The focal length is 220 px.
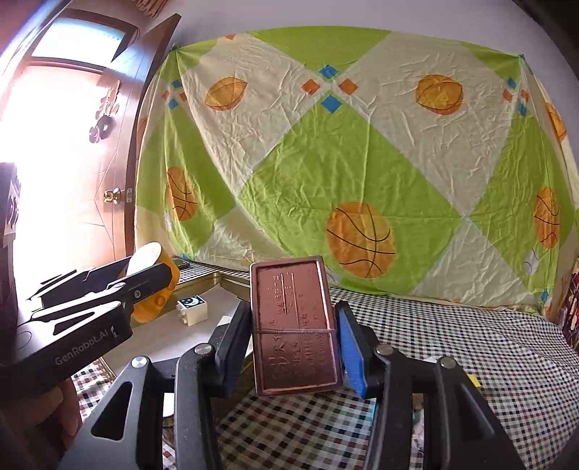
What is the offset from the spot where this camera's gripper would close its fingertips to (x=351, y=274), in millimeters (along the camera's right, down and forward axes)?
(130, 21, 345)

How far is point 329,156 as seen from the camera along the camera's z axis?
0.442 m

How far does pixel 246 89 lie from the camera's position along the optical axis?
18.47 inches

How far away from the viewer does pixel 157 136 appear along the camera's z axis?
58.2 centimetres

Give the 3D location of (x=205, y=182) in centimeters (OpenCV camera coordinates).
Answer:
(-23.9, -18.2, 56.1)

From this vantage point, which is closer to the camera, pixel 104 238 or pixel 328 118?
pixel 328 118

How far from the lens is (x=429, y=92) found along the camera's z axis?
0.343 metres

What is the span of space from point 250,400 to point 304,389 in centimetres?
14.0

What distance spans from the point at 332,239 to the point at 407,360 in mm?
413

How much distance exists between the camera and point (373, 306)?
0.426 meters

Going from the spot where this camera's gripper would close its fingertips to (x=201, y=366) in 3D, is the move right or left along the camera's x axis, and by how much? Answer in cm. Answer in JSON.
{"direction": "left", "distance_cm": 3.2}

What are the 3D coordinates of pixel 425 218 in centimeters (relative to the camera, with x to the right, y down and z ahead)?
(27.7, -6.2, 40.0)

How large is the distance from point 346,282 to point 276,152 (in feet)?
1.109

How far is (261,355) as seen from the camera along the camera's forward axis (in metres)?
0.096

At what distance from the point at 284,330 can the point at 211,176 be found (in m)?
0.558

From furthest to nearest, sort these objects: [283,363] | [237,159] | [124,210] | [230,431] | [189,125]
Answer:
[124,210], [189,125], [237,159], [230,431], [283,363]

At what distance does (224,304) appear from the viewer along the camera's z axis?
0.370m

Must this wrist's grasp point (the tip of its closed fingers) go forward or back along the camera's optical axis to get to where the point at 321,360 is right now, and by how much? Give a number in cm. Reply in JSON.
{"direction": "back", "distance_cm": 3.5}

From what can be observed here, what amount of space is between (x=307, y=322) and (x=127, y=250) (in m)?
0.852

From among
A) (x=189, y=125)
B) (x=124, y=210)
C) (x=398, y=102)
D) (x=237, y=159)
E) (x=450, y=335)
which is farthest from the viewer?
(x=124, y=210)

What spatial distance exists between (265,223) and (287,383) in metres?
0.460

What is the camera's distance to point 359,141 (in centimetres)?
41.8

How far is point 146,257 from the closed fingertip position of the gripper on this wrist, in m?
0.122

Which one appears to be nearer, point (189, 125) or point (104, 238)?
point (189, 125)

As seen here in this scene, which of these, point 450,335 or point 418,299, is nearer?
point 450,335

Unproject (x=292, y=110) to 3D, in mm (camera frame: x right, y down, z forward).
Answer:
(0, -324, 448)

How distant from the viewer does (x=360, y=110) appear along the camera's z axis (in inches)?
15.91
